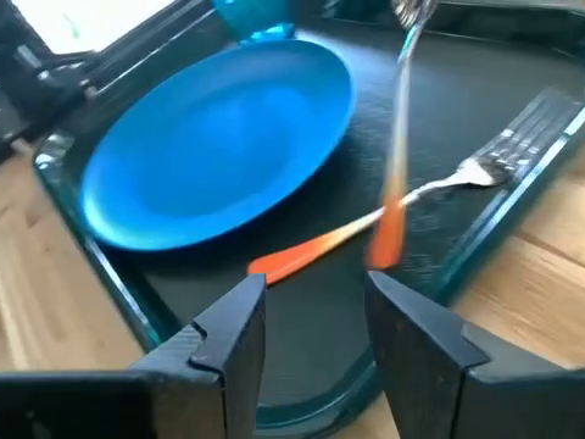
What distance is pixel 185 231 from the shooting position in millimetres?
274

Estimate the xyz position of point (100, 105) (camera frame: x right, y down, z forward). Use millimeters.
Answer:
(-225, -133, 456)

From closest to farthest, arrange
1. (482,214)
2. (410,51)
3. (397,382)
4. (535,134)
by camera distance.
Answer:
(397,382) < (482,214) < (535,134) < (410,51)

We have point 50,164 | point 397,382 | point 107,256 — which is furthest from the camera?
point 50,164

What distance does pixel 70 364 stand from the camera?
9.81 inches

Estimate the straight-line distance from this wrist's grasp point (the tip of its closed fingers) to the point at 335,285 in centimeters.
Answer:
11.8

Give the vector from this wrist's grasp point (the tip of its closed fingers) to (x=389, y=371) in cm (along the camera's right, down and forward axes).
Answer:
(1.4, 1.5, -2.1)

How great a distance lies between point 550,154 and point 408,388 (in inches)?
7.39

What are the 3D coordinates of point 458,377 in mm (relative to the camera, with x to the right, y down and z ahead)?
(26, 24, 61)

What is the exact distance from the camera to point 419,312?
80 millimetres

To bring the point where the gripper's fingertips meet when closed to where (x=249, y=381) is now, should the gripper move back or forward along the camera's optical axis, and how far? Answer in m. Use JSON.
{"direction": "back", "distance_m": 0.031}

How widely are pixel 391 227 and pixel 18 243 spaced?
33.2cm

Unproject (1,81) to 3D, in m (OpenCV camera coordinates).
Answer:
(-0.340, -0.162, 0.449)

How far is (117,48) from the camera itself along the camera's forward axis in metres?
0.54

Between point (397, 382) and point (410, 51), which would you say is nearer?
point (397, 382)

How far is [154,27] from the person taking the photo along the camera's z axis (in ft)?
1.81

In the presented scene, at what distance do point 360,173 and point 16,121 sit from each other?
439 millimetres

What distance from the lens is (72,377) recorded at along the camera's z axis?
1.36 inches

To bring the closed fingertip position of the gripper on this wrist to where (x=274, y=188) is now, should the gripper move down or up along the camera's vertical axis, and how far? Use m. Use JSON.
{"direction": "up", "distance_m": 0.040}

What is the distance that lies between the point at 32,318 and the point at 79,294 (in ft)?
0.13

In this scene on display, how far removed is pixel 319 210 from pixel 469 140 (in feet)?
0.35

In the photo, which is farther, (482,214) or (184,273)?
(184,273)

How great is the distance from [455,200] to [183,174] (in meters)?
0.21

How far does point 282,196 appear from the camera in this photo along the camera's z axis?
250 mm

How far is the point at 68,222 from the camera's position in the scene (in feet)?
1.04

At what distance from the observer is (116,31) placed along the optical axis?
0.59 m

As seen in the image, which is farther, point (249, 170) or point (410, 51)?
point (410, 51)
